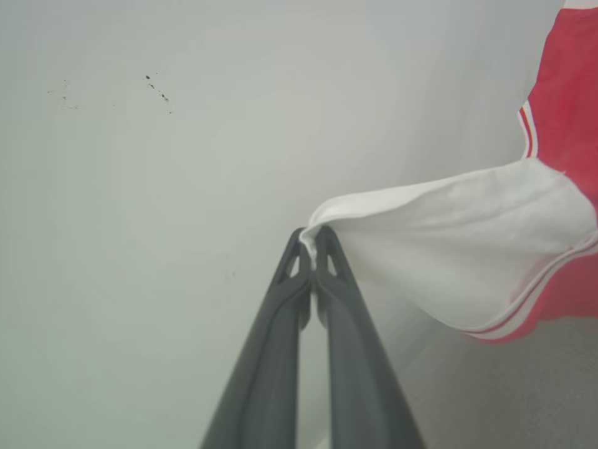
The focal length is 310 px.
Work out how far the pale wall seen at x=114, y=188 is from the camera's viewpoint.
0.385 m

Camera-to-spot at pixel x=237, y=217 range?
0.441 m

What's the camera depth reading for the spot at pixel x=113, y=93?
0.355 m

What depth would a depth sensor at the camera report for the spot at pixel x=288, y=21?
0.385 m

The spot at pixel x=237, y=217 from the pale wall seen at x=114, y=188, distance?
0.152 m

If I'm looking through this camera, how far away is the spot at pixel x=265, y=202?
0.447 m

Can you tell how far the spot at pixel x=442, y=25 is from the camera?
0.447 m

